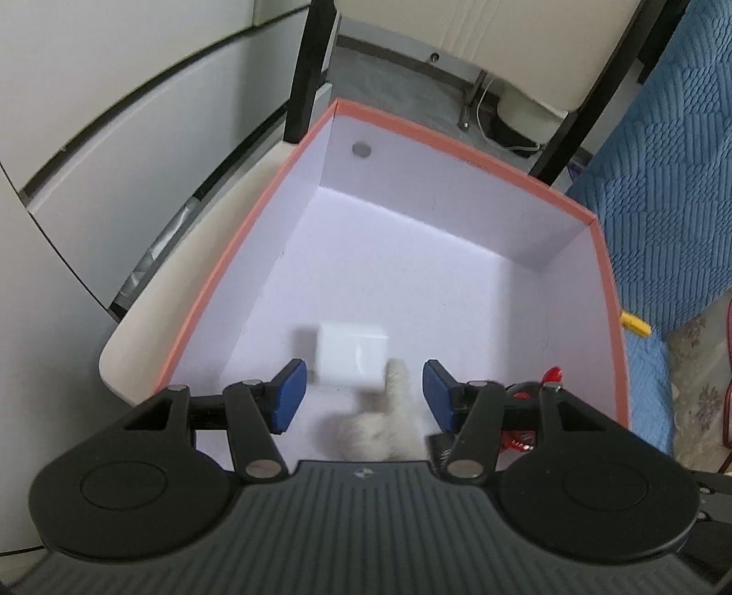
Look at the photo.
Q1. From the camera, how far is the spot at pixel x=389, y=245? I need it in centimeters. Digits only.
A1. 37.6

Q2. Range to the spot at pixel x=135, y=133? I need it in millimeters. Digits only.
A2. 274

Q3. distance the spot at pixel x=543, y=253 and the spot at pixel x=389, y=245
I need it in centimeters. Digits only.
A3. 19.2

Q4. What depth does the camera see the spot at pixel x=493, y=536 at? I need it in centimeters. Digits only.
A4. 4.2

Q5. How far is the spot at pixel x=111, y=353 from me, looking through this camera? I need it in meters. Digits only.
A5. 0.244

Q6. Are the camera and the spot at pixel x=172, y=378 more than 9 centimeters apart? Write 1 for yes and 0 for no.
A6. 1

